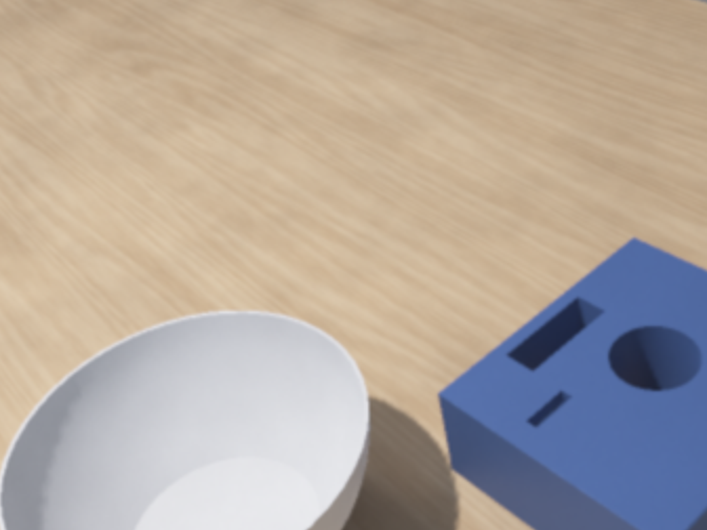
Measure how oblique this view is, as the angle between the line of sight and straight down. 52 degrees
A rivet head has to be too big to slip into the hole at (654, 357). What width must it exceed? 3 centimeters
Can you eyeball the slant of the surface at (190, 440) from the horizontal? 53 degrees
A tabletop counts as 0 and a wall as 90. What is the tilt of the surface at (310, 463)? 51 degrees
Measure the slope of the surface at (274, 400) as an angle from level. 59 degrees
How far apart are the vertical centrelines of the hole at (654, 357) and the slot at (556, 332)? 3 centimeters
